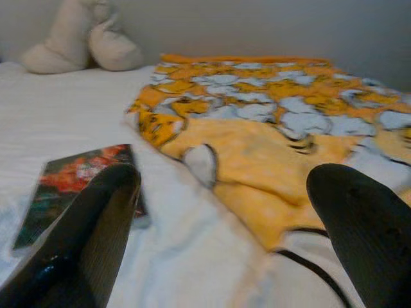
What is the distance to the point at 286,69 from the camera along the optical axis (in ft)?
3.30

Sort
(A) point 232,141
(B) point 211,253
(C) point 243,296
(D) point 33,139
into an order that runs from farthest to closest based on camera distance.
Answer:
(D) point 33,139 → (A) point 232,141 → (B) point 211,253 → (C) point 243,296

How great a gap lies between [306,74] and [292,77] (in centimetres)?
7.9

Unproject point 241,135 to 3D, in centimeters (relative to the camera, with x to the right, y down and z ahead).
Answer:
(5.7, -2.7, 40.2)

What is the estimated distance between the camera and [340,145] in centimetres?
40.1

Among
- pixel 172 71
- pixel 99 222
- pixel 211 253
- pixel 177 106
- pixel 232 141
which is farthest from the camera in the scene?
pixel 172 71

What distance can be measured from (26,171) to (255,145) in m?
0.36

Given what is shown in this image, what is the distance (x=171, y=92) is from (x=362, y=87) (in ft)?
1.92

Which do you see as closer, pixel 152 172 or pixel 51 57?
pixel 152 172

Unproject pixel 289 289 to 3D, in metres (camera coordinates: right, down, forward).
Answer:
(0.066, 0.106, 0.199)

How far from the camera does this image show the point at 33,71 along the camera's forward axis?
1.05 meters

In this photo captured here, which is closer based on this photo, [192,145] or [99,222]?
[99,222]

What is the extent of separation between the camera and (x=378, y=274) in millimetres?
68

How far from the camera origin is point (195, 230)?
30.0 cm

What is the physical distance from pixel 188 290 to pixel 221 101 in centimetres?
50.7

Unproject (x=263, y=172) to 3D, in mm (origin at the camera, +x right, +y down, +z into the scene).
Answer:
(73, 25, 319)

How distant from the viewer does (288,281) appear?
20.3cm

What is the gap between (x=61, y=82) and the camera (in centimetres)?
92.4

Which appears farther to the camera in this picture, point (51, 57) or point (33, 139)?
point (51, 57)

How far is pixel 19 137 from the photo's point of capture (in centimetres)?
52.7

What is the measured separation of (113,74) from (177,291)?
3.124 feet

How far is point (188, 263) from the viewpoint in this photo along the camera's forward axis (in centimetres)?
26.2

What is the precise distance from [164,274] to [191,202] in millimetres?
106
